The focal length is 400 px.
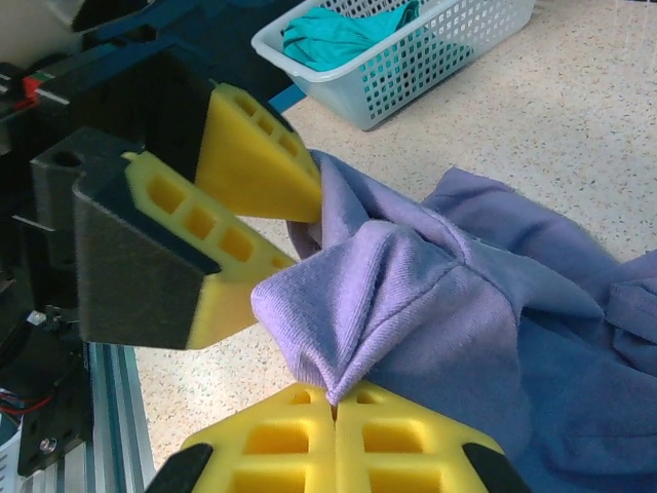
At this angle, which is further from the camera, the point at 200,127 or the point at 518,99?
the point at 518,99

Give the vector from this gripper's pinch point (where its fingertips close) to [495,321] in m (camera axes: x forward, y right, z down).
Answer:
(0.014, 0.043, -0.015)

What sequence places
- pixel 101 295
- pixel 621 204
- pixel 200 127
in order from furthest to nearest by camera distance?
1. pixel 621 204
2. pixel 200 127
3. pixel 101 295

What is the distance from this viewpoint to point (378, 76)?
441mm

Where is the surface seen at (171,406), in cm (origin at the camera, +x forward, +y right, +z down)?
(35.1, -13.9, 13.7)

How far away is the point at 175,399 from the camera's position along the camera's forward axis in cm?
35.5

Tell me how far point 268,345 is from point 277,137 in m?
0.235

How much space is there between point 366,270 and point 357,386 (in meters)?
0.025

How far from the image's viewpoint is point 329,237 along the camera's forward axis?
126 millimetres

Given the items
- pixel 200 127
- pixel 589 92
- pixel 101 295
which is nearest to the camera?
pixel 101 295

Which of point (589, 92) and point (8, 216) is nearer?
point (8, 216)

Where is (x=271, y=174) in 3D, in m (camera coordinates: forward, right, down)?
(0.162, -0.023, -0.031)

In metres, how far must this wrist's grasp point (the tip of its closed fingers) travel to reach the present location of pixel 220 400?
0.276

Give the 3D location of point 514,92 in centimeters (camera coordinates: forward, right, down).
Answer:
(44.8, 20.8, -17.7)

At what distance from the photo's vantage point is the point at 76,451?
361 millimetres

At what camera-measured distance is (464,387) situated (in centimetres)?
11.1

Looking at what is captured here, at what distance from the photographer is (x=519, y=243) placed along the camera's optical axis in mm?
287

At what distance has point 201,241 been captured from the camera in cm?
10.5

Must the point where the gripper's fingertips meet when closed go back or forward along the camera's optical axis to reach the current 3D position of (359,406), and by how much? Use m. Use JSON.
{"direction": "back", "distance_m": 0.017}

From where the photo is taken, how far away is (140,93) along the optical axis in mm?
136

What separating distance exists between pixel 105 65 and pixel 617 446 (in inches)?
10.46

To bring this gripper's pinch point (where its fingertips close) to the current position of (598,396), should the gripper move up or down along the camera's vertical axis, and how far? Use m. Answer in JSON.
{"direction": "down", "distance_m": 0.038}

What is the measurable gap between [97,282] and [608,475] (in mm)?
234

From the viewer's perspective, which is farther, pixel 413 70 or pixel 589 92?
pixel 413 70

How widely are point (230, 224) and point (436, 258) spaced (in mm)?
57

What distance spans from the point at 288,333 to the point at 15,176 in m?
0.089

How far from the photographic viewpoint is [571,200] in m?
0.333
